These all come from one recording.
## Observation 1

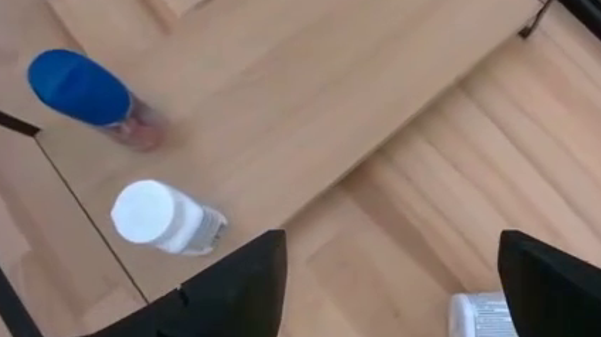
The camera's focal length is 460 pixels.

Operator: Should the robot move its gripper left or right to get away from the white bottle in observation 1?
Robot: Left
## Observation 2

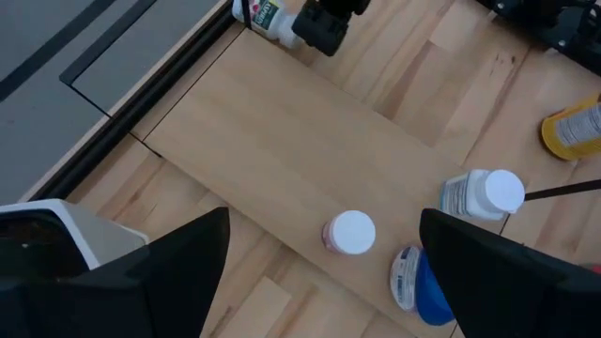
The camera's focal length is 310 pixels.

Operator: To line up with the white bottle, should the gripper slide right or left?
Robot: Right
